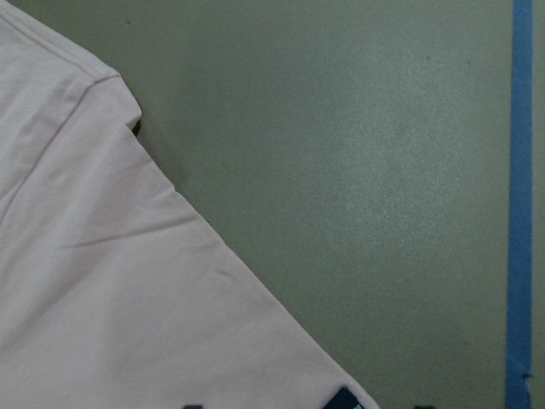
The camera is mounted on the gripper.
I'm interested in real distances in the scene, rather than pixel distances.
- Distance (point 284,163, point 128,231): 8.1 cm
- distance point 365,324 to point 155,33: 19.0 cm
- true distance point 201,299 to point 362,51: 15.2 cm
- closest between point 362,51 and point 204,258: point 204,258
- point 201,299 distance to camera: 17.2 cm
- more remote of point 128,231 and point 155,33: point 155,33
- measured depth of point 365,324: 16.5 cm
